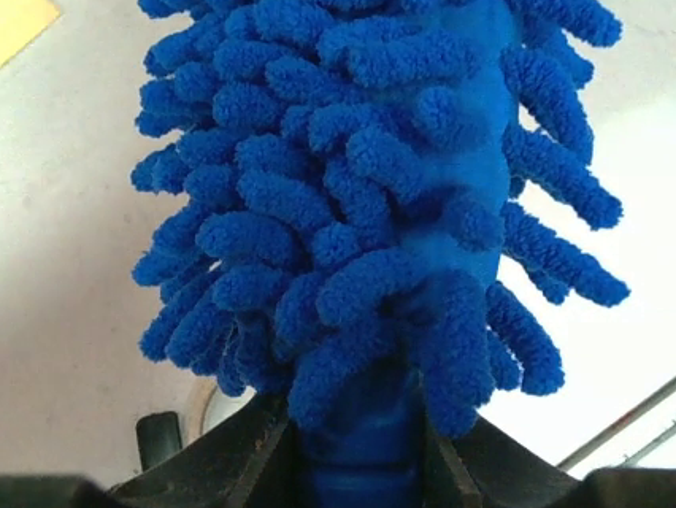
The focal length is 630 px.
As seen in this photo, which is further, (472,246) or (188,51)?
(188,51)

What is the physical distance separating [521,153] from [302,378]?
5.5 centimetres

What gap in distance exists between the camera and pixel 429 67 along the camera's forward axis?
0.102 meters

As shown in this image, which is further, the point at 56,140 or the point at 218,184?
the point at 56,140

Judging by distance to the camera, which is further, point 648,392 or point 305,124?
point 648,392

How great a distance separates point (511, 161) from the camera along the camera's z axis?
111mm

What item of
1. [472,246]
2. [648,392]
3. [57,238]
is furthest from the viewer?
[57,238]

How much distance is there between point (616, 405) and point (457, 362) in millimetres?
260

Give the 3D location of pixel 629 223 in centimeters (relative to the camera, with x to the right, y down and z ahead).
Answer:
(15.7, -1.7, 33.0)

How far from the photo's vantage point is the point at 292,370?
115 mm

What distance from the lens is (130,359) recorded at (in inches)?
13.17

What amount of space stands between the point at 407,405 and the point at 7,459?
0.997ft

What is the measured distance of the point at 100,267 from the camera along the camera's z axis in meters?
0.344

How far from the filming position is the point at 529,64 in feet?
0.360

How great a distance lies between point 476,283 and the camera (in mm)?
104

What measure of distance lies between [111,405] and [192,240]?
9.67 inches

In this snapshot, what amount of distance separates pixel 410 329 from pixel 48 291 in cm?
29.3

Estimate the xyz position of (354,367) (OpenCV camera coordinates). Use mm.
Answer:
(3, 19, 103)

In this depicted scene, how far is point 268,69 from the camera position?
0.358ft

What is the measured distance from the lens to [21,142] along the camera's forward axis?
14.11 inches

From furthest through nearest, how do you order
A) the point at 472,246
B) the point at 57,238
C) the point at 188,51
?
the point at 57,238
the point at 188,51
the point at 472,246

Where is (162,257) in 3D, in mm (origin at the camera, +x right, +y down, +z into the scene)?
(-35, 1, 125)

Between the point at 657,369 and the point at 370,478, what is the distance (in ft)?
0.882
